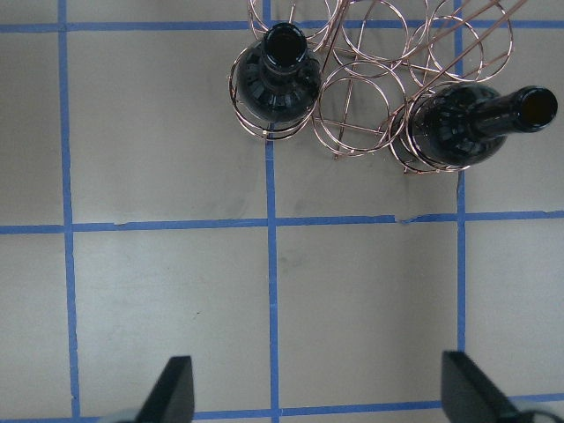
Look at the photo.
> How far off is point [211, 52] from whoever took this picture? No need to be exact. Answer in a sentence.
Its depth is about 19 inches.
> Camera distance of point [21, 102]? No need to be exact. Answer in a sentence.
The camera is 19 inches from point [21, 102].
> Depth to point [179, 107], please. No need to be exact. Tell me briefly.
Maybe 19 inches.
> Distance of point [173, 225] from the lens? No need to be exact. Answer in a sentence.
It's about 19 inches away.
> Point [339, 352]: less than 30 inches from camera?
yes
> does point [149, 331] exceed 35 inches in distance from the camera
no
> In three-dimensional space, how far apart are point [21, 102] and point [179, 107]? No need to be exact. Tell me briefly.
Just about 7 inches.
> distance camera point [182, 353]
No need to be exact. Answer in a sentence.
It's roughly 20 inches from the lens.
